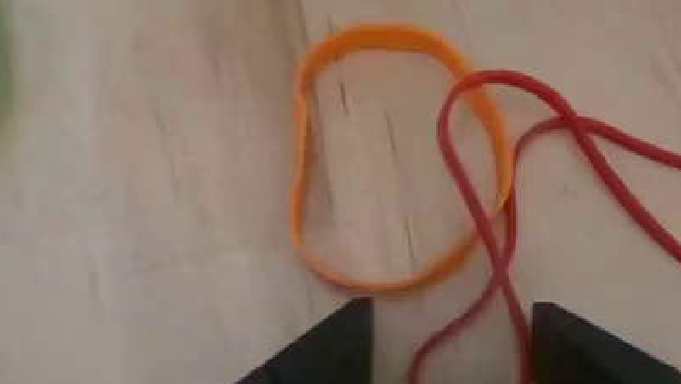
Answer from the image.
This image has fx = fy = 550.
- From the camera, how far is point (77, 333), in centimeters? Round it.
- Roughly 11 cm
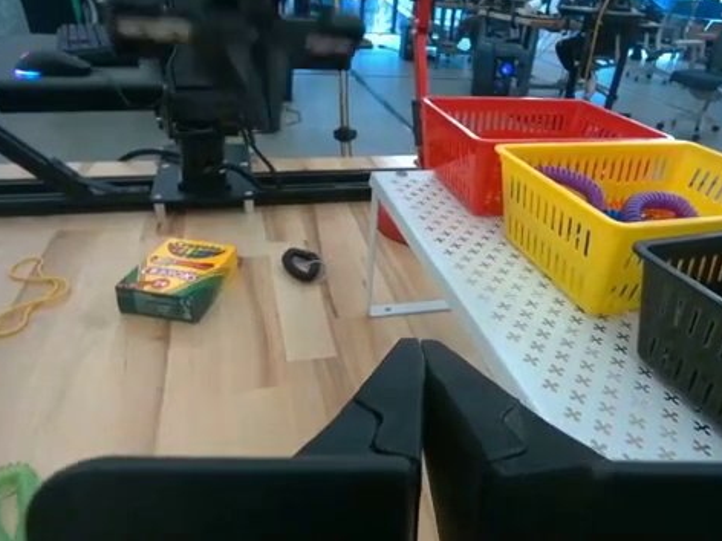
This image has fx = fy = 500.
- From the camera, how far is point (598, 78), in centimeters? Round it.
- Roughly 436 cm
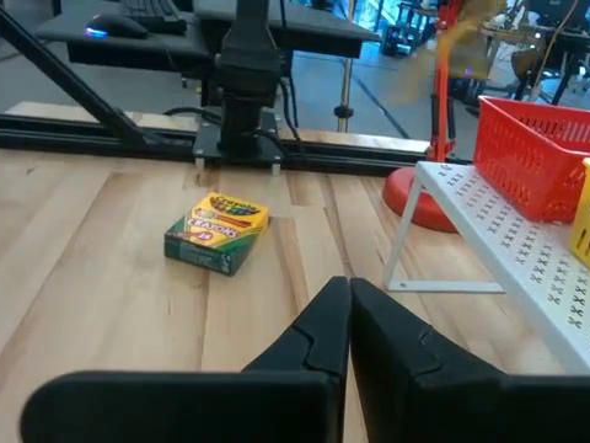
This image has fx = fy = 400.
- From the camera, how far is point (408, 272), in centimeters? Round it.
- Roughly 43 cm
